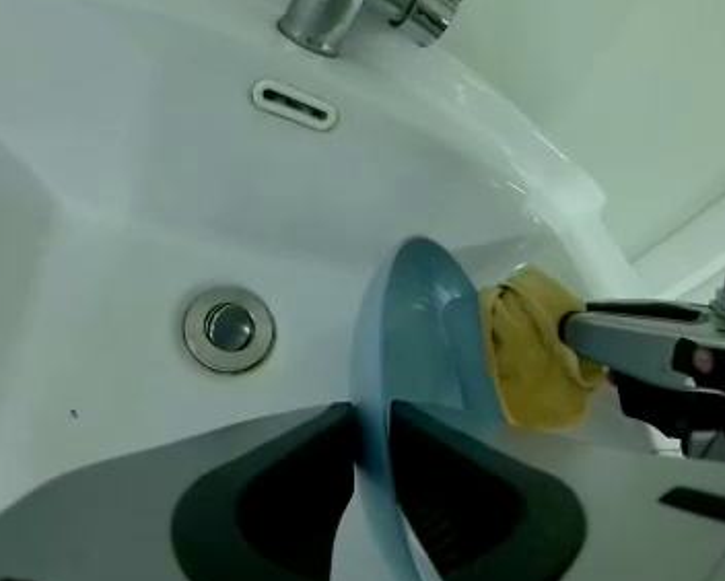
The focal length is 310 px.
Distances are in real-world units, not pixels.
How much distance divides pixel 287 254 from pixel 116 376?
146mm

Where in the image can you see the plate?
[412,328]

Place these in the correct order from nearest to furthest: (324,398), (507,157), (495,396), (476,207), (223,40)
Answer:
1. (223,40)
2. (495,396)
3. (324,398)
4. (476,207)
5. (507,157)

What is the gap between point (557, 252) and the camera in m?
0.298

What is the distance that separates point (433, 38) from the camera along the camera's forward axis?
0.570 feet

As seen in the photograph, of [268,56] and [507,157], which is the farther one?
[507,157]

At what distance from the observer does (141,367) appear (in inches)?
6.58

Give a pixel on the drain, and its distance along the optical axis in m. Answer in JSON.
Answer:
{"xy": [227, 328], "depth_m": 0.206}

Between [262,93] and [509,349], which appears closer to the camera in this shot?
[262,93]

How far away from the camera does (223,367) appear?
195mm

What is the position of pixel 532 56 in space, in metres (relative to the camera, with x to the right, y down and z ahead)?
(0.248, -0.331, 0.339)

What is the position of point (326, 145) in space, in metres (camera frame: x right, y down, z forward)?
(-0.024, -0.095, 0.189)

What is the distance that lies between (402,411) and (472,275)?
25.9 cm

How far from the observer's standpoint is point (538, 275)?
0.642ft

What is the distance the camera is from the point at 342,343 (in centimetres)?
25.2

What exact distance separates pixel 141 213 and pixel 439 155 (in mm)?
221

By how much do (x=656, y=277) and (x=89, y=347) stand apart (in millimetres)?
1398

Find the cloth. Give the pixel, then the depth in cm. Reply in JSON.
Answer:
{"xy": [530, 345], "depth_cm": 19.1}

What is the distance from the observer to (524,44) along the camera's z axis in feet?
1.063

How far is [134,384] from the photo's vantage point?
162 millimetres
